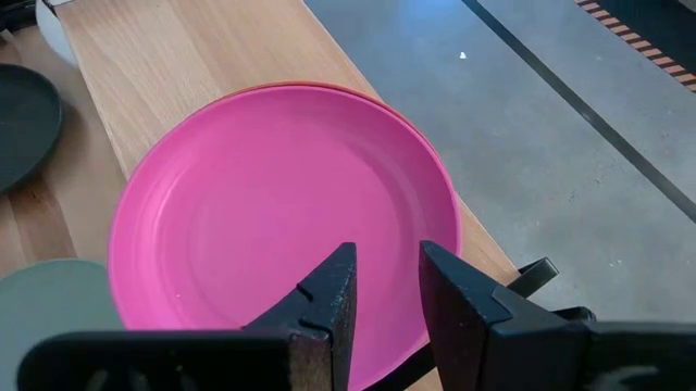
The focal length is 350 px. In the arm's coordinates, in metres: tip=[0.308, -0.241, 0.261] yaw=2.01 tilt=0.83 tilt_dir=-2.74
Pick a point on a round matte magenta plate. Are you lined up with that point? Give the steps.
Round matte magenta plate: pixel (296, 172)
Spot straight below the gripper: (364, 312)
Offset right in the image ~ -0.046 m
Offset up in the image ~ 0.089 m
Image right, in the arm's axes = (cos(yaw), sin(yaw)) = (cos(2.01), sin(2.01)) = (-0.425, 0.905)
Image up, in the arm's axes = (-sin(yaw), cos(yaw)) = (-0.905, -0.425)
Move = offset right * image right + offset up * image up = -0.046 * (-0.425, 0.905) + 0.089 * (-0.905, -0.425) = (-0.061, -0.079) m
Target = tip + move = (0.308, -0.241) + (-0.061, -0.079) = (0.247, -0.320) m
Length of the move = sqrt((-0.061)**2 + (-0.079)**2) = 0.100 m
Lined up (within 0.02 m)? 0.100 >= 0.02, so no
